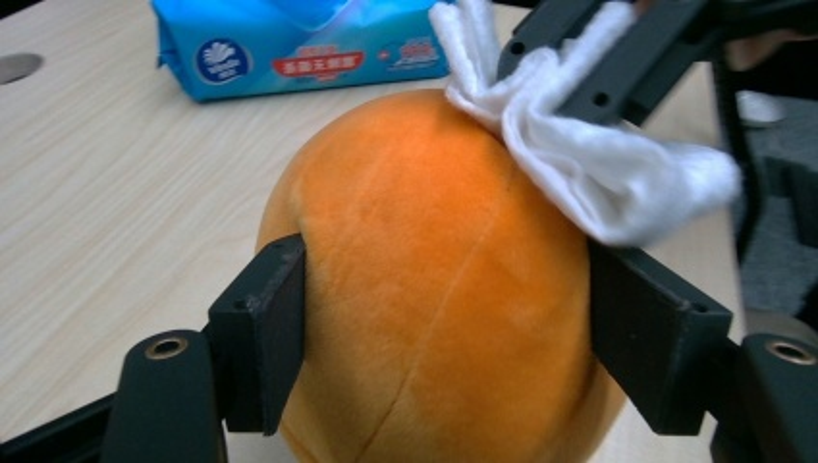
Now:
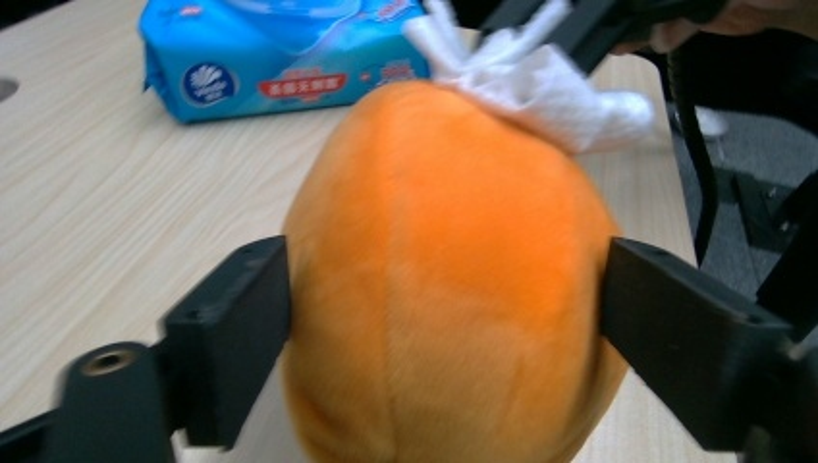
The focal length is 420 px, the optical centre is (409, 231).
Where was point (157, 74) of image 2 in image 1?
[170, 51]
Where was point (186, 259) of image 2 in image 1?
[191, 242]
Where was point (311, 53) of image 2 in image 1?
[327, 29]
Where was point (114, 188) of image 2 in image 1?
[127, 166]
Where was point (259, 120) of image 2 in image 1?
[274, 99]
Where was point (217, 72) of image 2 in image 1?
[230, 49]
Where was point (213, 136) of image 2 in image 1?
[226, 115]
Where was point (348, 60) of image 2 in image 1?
[365, 37]
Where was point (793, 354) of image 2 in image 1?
on the gripper
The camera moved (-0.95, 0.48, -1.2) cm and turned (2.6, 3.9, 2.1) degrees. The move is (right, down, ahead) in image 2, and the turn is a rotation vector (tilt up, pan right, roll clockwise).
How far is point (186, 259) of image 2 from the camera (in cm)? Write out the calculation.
Match in image 1: (191, 242)
Lens distortion: small
Corrected for the turn = (191, 242) rotated by (-2.6, -3.9, -2.1) degrees = (154, 271)
Shift in x = 154 - 186 = -32 px
Pixels from centre = 154 - 409 = -255 px
Depth = (focal length × move right - pixels from centre × move ahead) / shift = (420 × (-0.95) - (-255) × (-1.2)) / (-32) = (-399 - 306) / (-32) = -705 / (-32) = 22.0 cm
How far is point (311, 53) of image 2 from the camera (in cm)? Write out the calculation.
Match in image 1: (327, 29)
Lens distortion: small
Corrected for the turn = (327, 29) rotated by (-2.6, -3.9, -2.1) degrees = (292, 53)
Shift in x = 292 - 311 = -19 px
Pixels from centre = 292 - 409 = -117 px
Depth = (focal length × move right - pixels from centre × move ahead) / shift = (420 × (-0.95) - (-117) × (-1.2)) / (-19) = (-399 - 140.4) / (-19) = -539.4 / (-19) = 28.4 cm
